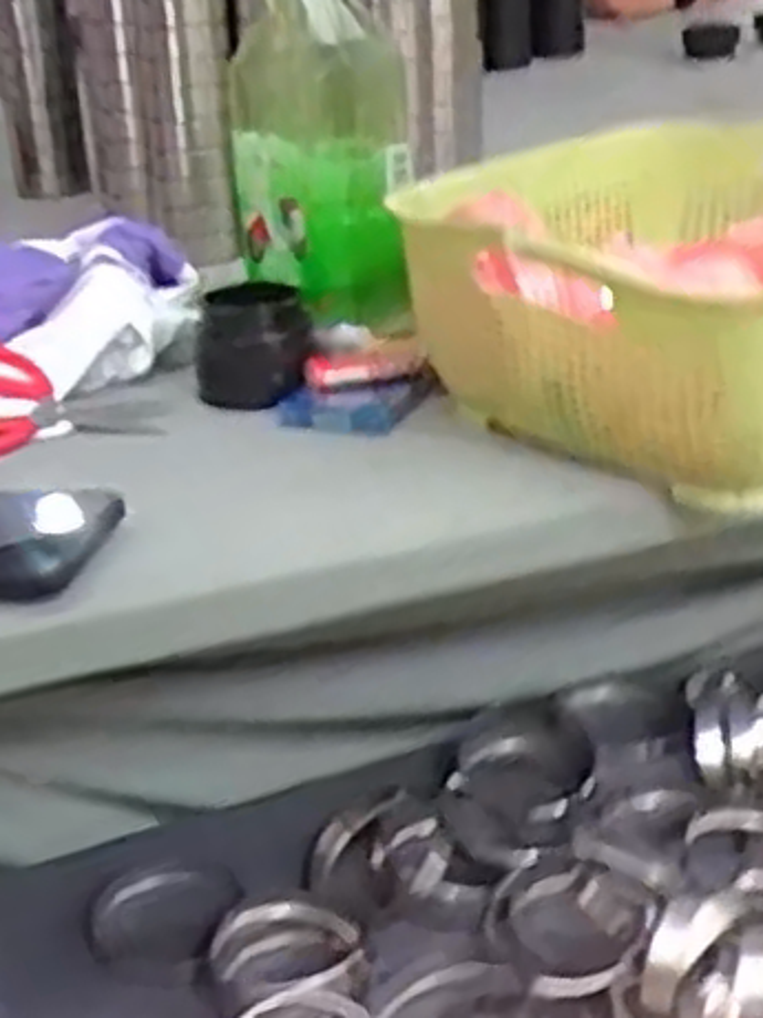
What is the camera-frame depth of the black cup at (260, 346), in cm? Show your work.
Edge pixels: (249, 280), (249, 411)
True span across the view: about 7.1 cm
Span in the image = 411 - 280 = 131 px
Focal length: about 1430 px
Distance from the camera = focal length * true span / span in the image = 1430 * 7.1 / 131 = 77.5 cm
